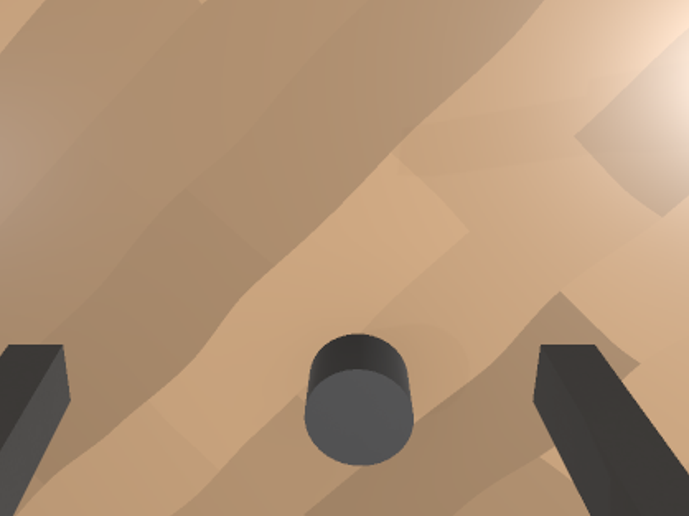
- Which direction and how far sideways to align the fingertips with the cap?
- 0.8 inches right
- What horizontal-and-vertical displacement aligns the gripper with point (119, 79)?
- 2.5 inches left and 1.6 inches up
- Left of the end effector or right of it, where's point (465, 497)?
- Right
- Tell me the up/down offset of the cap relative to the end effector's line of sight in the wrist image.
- 2.4 inches down
